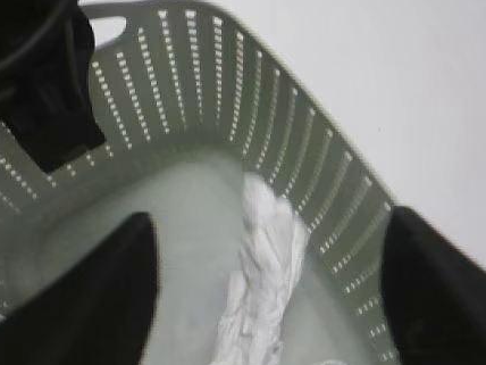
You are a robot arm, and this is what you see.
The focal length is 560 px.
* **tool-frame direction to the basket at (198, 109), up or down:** down
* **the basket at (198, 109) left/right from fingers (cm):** 4.0 left
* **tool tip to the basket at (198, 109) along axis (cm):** 19.6
